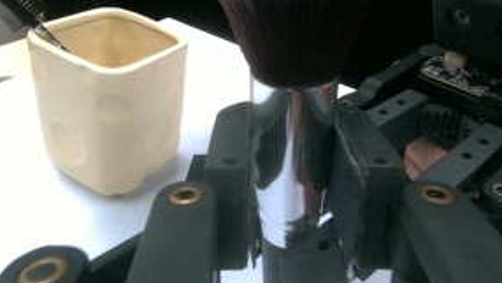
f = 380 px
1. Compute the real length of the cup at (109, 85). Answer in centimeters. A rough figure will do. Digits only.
14
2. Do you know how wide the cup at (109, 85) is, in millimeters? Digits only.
96
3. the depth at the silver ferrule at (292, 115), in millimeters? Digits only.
83
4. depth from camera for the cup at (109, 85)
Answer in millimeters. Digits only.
220
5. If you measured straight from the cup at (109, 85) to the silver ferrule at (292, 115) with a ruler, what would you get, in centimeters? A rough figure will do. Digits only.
17
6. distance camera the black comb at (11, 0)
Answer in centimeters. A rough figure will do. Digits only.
22
